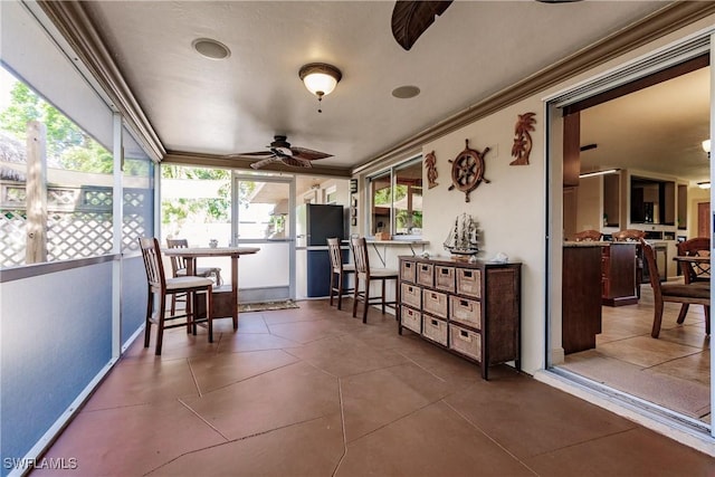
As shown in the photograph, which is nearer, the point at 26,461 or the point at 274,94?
the point at 26,461

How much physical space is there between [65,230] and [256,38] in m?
1.67

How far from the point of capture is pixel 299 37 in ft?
6.54

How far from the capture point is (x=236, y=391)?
2166 mm

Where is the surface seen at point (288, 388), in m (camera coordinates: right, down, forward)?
(-0.47, 1.03, 2.22)

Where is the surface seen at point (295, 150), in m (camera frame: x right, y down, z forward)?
(-0.68, -0.97, 3.51)

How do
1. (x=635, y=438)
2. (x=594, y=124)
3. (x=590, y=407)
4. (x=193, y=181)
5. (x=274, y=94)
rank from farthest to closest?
1. (x=193, y=181)
2. (x=594, y=124)
3. (x=274, y=94)
4. (x=590, y=407)
5. (x=635, y=438)

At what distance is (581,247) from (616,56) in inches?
56.7

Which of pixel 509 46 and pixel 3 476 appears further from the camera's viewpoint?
pixel 509 46

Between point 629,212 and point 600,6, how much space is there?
6.55m

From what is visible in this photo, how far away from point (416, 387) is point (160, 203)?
431 cm

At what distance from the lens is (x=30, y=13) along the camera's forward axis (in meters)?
1.56

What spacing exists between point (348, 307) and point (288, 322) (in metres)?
1.10

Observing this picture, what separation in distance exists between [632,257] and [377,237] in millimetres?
3720

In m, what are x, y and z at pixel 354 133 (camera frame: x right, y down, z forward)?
(-0.03, -1.28, 3.91)

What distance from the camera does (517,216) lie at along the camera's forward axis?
2.63 metres

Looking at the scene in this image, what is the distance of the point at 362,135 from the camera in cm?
400

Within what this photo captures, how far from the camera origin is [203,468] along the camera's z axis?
1.43 meters

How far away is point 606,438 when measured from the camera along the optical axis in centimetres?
166

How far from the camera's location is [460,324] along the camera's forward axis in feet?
8.50

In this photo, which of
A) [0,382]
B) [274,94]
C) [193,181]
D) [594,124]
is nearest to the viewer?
[0,382]

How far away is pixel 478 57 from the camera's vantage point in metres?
2.21
